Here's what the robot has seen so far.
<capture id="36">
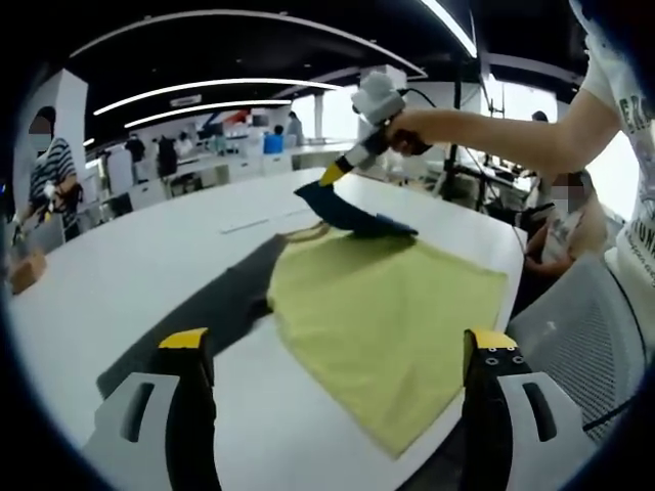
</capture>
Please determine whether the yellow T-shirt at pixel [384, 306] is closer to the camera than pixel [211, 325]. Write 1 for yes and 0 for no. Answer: 0
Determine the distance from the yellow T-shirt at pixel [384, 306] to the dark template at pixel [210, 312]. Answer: roughly 25.2 cm
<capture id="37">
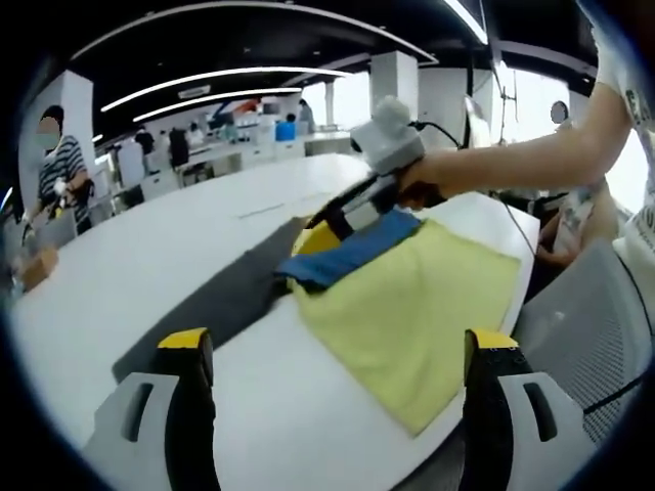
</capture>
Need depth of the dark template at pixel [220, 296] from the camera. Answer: roughly 27.9 cm
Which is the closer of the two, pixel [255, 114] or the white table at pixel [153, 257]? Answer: the white table at pixel [153, 257]
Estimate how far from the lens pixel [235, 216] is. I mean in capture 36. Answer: roughly 58.5 cm
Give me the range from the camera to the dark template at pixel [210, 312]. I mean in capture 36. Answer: roughly 26.1 cm
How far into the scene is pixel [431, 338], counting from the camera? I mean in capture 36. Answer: roughly 24.0 cm
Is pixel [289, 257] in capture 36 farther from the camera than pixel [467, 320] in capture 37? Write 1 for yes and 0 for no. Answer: 1
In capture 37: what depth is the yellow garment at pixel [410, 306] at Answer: roughly 27.3 cm
